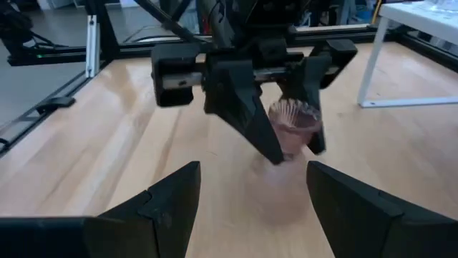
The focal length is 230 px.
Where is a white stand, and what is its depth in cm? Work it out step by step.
Location: (93, 44)
Endpoints: (92, 77), (94, 15)
Apparent size = sqrt((94 - 92)^2 + (77 - 15)^2) = 62 px
True size ≈ 14.8 cm
Depth = focal length * true size / apparent size = 230 * 14.8 / 62 = 54.9 cm
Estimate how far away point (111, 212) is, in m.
0.061
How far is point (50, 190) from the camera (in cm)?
25.9
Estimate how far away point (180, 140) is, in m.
0.315
